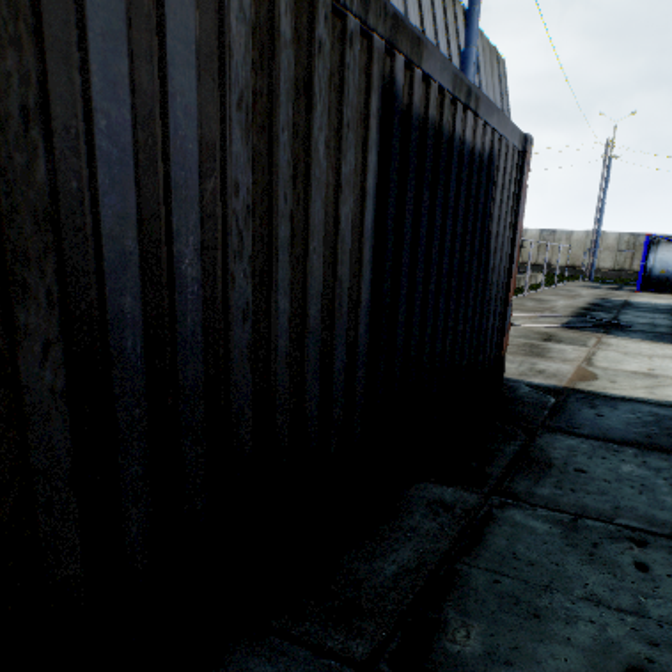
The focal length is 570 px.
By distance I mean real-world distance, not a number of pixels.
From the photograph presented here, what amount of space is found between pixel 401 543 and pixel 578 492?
1683 mm

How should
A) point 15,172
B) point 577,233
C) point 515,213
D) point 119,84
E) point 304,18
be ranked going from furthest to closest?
point 577,233, point 515,213, point 304,18, point 119,84, point 15,172

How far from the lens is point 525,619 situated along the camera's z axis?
260 centimetres

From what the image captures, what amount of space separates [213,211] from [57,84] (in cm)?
69

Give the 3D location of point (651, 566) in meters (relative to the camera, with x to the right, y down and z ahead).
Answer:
(1.87, 1.36, 3.11)

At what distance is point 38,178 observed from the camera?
5.49 ft

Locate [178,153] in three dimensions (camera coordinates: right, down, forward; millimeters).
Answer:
(-541, -620, 2107)

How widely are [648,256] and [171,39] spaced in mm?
31946

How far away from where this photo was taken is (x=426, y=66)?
12.7 feet

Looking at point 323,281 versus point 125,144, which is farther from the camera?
point 323,281

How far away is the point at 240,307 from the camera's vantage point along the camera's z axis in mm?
2481

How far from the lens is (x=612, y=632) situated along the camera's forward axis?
8.26 ft

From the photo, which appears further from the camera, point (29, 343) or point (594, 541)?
point (594, 541)

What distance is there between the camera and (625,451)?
5.08 meters

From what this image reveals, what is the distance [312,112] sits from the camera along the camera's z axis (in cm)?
281

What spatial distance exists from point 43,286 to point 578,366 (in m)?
8.80

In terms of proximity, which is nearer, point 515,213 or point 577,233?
point 515,213

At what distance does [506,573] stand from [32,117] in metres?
2.93

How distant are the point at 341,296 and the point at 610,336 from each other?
11.4 meters

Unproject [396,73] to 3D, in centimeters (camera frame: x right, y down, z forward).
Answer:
(37, -152, 354)

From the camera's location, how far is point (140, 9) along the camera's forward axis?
76.9 inches

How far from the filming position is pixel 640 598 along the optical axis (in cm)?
279

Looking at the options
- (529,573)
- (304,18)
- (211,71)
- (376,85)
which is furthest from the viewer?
(376,85)
